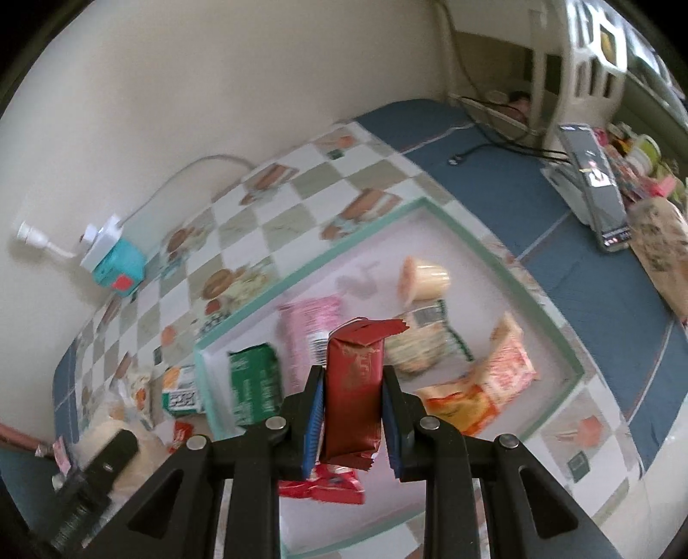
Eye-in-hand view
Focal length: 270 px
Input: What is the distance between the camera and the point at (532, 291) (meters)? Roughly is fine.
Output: 0.21 m
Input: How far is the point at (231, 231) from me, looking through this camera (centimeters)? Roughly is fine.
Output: 34 cm
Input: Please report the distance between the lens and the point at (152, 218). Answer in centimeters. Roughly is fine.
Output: 36 cm
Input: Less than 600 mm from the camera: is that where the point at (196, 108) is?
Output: yes
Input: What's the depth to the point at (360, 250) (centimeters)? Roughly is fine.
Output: 26 cm
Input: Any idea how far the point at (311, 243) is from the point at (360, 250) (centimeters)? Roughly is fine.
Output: 6 cm
